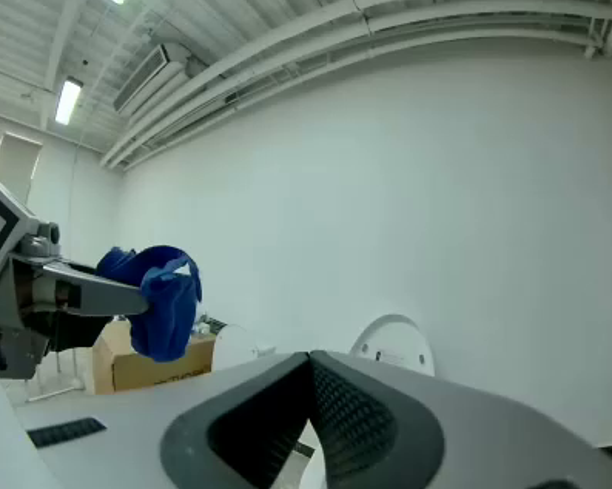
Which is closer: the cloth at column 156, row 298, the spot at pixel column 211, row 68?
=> The cloth at column 156, row 298.
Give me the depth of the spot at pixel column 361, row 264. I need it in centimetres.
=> About 123.8 centimetres.
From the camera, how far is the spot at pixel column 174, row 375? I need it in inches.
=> About 47.0 inches.
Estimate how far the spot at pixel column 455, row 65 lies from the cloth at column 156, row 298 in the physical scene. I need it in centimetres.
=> About 181.0 centimetres.
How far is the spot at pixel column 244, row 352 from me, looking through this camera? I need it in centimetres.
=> About 122.8 centimetres.
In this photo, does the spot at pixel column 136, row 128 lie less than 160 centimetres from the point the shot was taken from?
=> Nope.
